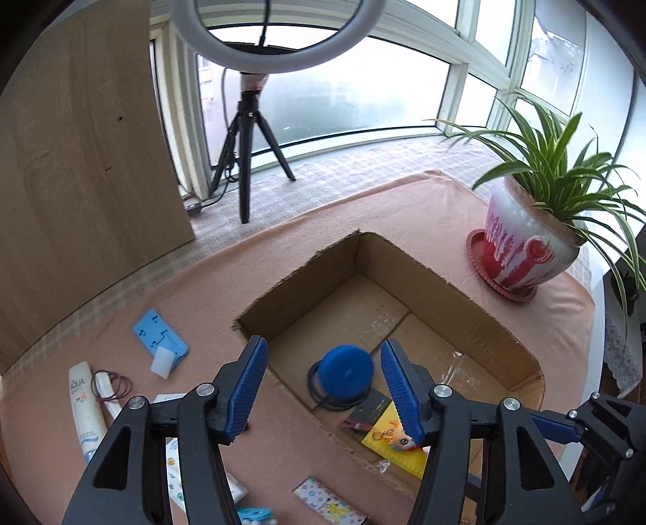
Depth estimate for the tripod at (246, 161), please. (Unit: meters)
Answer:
0.301 m.
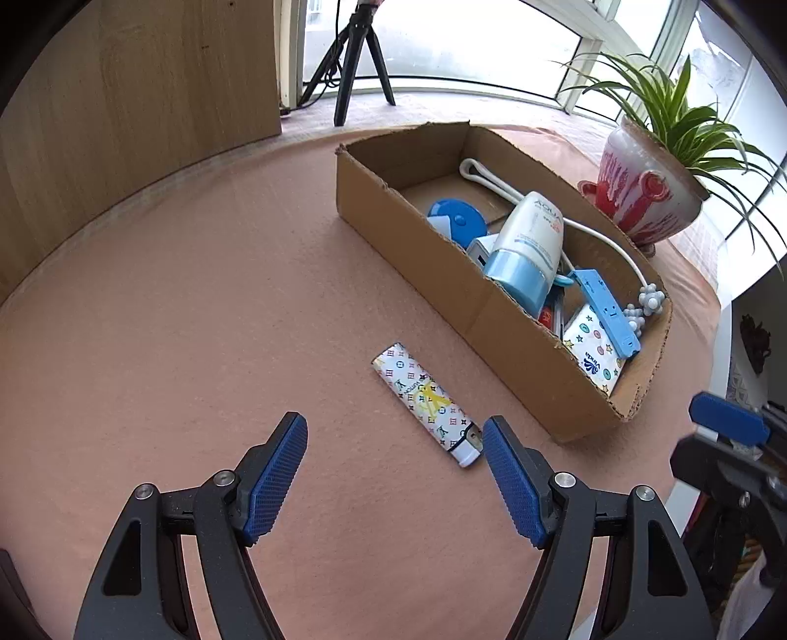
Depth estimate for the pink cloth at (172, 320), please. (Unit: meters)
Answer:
0.168 m.
